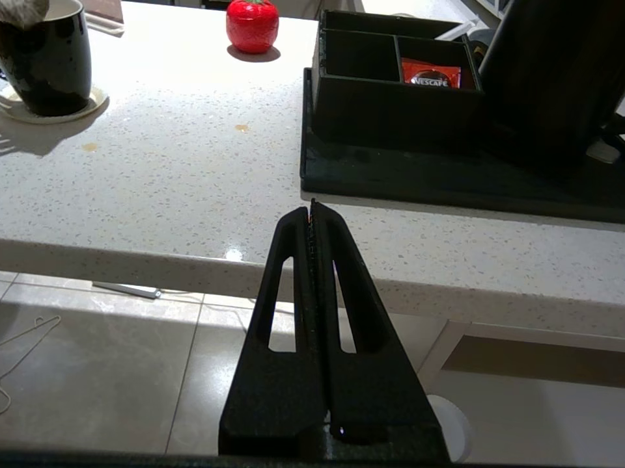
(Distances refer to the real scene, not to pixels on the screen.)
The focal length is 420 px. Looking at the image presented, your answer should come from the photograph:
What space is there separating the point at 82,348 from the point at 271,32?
1014 millimetres

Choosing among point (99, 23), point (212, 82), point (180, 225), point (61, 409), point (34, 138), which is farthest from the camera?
point (61, 409)

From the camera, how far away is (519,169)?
425 millimetres

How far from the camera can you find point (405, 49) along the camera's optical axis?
1.520 feet

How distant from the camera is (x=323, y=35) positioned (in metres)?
0.435

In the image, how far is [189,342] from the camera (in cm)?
118.6

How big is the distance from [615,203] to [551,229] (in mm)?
78

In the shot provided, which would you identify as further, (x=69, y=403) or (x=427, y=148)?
(x=69, y=403)

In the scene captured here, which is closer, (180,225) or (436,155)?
(180,225)

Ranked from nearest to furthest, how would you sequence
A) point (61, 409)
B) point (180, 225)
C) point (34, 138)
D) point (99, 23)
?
point (180, 225)
point (34, 138)
point (99, 23)
point (61, 409)

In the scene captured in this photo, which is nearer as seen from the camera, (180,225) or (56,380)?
(180,225)

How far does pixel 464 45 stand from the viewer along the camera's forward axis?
45.9 cm

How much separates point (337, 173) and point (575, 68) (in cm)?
22.7

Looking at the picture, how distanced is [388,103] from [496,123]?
116 millimetres

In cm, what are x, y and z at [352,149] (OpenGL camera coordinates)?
(3.9, 8.4, -42.1)

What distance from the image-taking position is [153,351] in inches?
45.43

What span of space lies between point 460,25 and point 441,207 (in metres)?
0.233

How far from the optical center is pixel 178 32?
24.07 inches

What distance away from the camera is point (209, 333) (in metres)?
1.219

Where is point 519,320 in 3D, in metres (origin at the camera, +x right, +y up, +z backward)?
(0.153, -0.064, -0.323)

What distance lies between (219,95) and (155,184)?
18.0 centimetres

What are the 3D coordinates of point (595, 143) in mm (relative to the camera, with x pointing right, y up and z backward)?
(282, 91, -441)

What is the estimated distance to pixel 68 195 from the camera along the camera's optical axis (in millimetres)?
330
